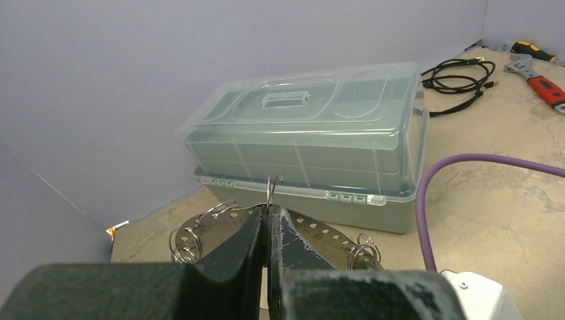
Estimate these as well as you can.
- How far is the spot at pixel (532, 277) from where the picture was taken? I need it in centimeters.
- 36.7 centimeters.
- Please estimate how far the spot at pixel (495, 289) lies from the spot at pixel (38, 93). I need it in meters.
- 0.739 meters.
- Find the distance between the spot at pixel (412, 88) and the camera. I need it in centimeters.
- 40.1 centimeters.
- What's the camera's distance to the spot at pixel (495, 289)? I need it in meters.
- 0.213 meters.
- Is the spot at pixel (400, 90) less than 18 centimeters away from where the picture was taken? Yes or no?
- No.
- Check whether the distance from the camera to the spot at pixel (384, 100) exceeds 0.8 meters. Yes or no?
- No.
